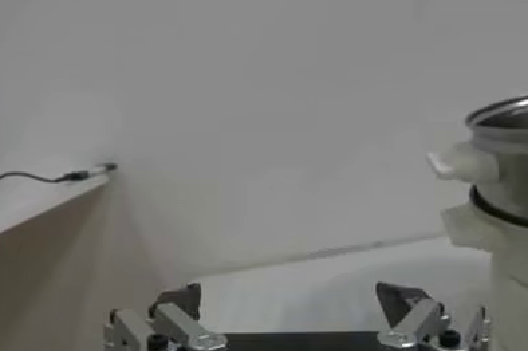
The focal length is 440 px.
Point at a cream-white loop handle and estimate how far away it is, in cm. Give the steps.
Pixel: (464, 164)
Opposite edges: (429, 162), (496, 162)
Size in pixels = 496 - 429 = 67 px
True size ≈ 5.2 cm
Depth = focal length × true size / size in pixels = 440 × 5.2 / 67 = 34.1 cm
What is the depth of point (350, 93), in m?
0.670
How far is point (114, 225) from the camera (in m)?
0.751
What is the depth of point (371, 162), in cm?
69.1
